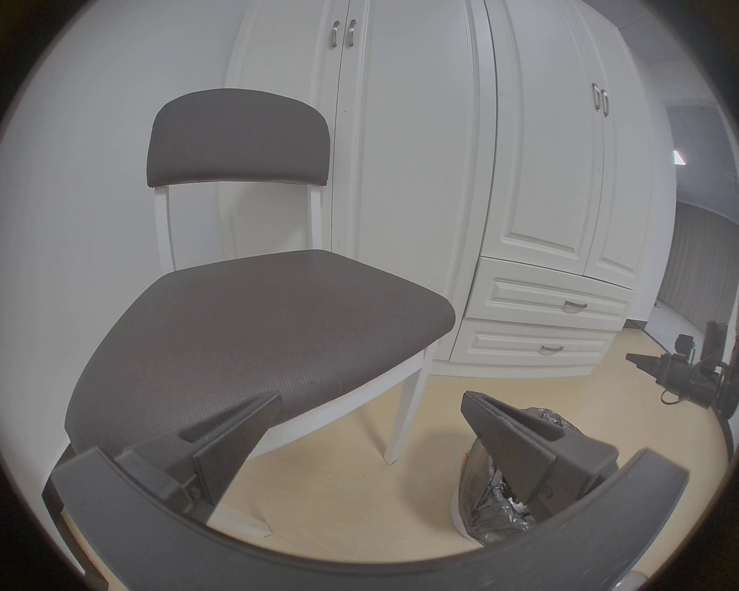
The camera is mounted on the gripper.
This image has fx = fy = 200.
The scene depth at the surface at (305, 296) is 21.1 cm.
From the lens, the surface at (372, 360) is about 14.2 cm away.
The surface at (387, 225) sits 49.2 cm from the camera.
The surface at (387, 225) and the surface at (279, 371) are 45.3 cm apart.
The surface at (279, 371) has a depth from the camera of 11.4 cm.
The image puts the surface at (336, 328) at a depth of 16.5 cm.
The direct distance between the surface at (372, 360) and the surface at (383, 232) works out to 41.7 cm.
